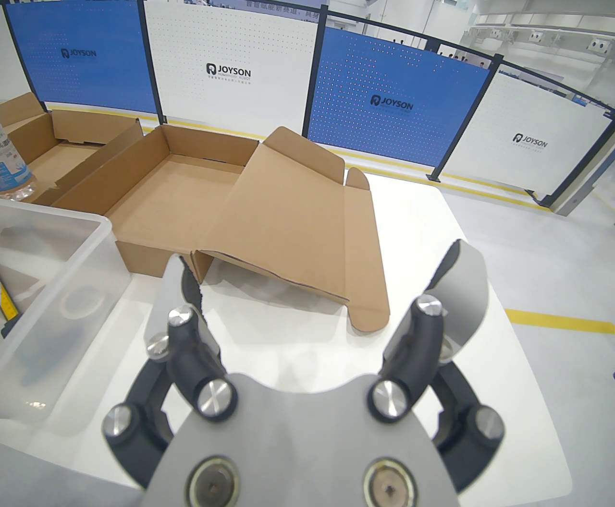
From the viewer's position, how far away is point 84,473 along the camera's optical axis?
0.547 ft

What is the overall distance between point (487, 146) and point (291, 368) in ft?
9.603

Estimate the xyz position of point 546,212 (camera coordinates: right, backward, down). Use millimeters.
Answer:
(2634, -2371, -339)

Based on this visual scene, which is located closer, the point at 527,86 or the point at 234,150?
the point at 234,150

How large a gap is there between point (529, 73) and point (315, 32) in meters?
1.879

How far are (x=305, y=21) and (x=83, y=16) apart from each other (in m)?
1.975

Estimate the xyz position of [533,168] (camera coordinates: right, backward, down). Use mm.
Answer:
(2425, -2312, -808)

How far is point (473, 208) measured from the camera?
2154mm

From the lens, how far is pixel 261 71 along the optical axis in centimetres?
200.1

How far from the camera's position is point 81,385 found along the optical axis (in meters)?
0.211

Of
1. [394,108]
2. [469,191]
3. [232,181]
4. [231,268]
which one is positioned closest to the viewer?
[231,268]

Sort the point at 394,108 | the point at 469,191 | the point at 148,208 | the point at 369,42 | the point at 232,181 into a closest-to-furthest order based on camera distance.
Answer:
the point at 148,208 < the point at 232,181 < the point at 369,42 < the point at 394,108 < the point at 469,191

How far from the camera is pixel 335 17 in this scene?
175.7 cm

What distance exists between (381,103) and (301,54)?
2.709 ft

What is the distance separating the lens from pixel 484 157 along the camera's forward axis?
231.6 centimetres

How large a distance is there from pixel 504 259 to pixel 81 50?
415.0 cm

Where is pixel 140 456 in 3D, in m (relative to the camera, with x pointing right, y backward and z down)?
(-0.043, -0.054, 0.055)

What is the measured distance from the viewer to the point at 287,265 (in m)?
0.297

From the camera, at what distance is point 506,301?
1.418m

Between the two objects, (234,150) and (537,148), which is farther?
(537,148)

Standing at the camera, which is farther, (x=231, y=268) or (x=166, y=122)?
(x=166, y=122)

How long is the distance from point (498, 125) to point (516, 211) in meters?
0.880

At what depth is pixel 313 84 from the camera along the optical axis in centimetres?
204.3
